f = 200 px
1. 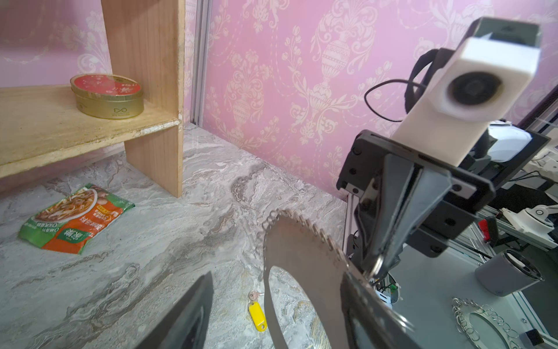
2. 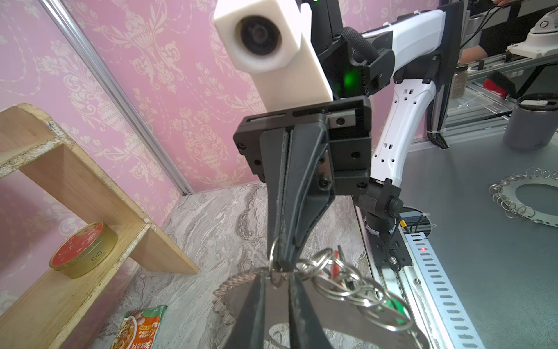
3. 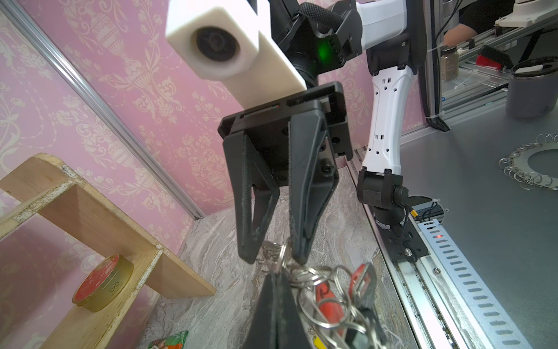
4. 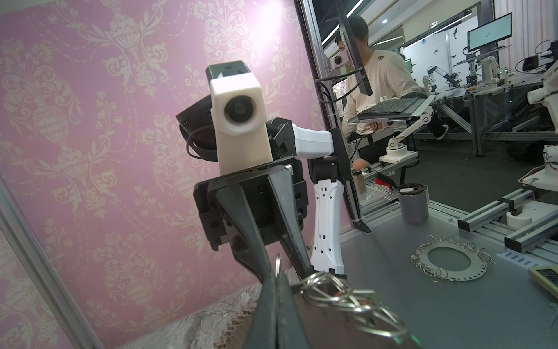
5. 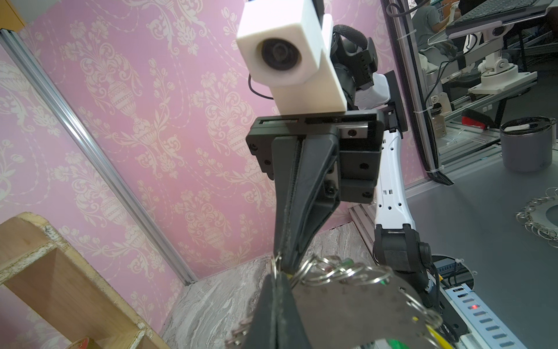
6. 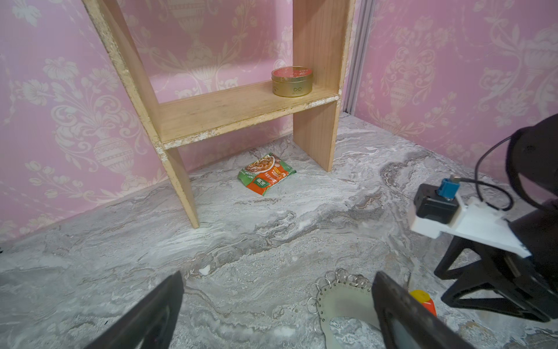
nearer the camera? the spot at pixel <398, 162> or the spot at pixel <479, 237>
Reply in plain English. The closer one is the spot at pixel <479, 237>.
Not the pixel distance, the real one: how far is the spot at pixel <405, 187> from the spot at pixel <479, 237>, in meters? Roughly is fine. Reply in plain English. Around 0.35 m, point to point.
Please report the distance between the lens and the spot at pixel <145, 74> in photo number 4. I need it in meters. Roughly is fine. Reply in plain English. It's roughly 0.58 m from the lens.
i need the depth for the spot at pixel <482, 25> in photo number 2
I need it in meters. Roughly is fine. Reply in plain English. Around 0.46 m.
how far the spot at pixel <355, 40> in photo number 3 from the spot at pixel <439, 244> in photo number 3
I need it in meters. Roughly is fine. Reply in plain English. It comes to 0.40 m.
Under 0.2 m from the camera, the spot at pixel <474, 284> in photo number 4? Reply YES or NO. NO
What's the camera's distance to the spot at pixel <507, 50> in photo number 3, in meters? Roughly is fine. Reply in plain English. The camera is 0.77 m from the spot at pixel <507, 50> in photo number 3.
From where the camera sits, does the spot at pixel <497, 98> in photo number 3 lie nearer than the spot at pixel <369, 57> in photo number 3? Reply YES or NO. NO
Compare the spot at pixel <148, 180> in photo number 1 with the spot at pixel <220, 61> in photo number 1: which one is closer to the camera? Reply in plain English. The spot at pixel <148, 180> in photo number 1 sits closer.
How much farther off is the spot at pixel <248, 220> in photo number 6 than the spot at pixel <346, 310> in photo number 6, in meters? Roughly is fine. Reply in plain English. 0.15 m more distance.
